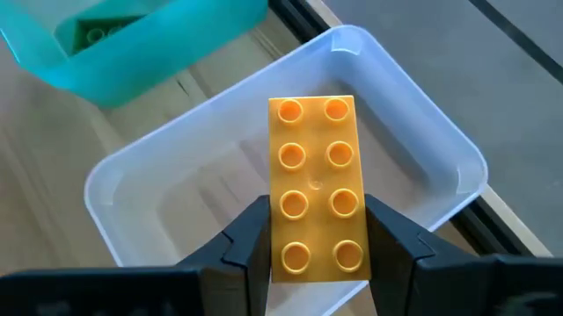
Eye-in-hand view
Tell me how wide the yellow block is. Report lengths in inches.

1.2 inches.

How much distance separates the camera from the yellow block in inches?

3.6 inches.

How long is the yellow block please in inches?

2.4 inches.

